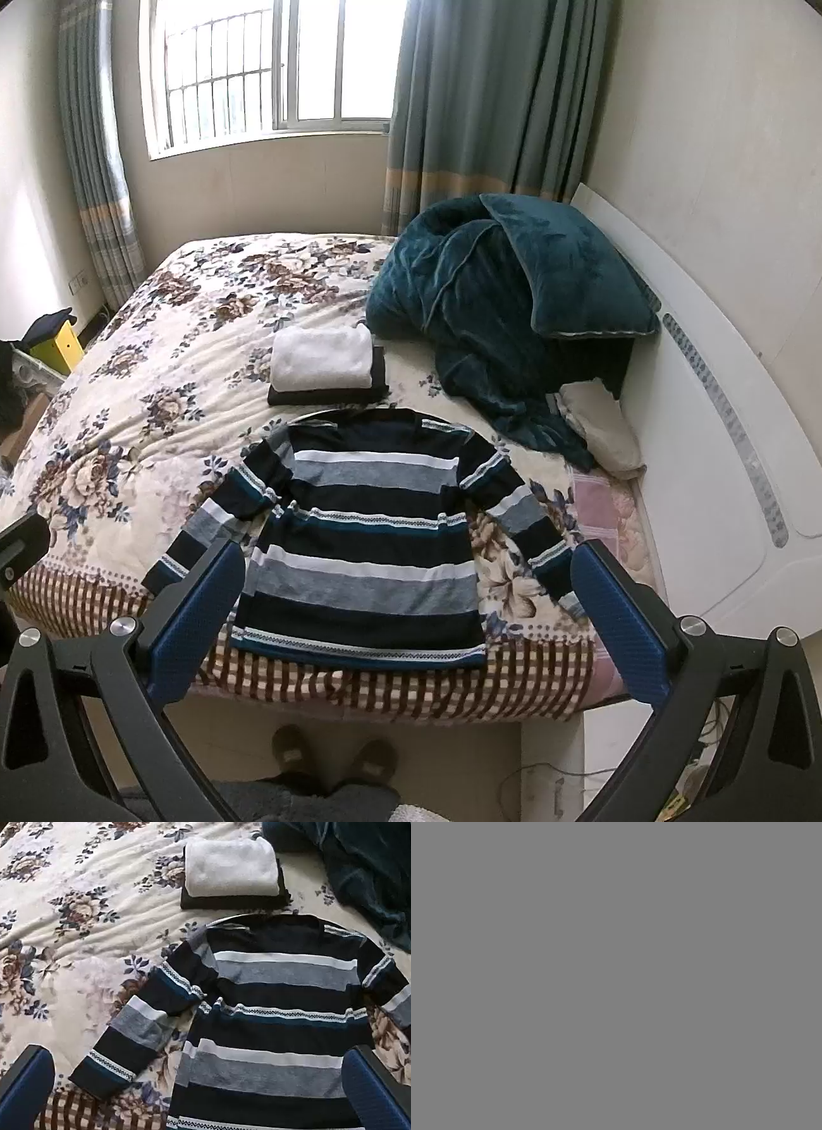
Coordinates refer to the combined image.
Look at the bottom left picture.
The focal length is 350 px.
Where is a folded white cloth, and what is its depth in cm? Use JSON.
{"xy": [231, 868], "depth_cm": 94.1}
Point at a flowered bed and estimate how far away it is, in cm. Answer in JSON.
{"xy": [57, 900], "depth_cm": 98.4}
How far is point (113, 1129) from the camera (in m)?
0.619
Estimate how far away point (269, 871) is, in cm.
93.8
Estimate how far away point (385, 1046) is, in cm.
71.3
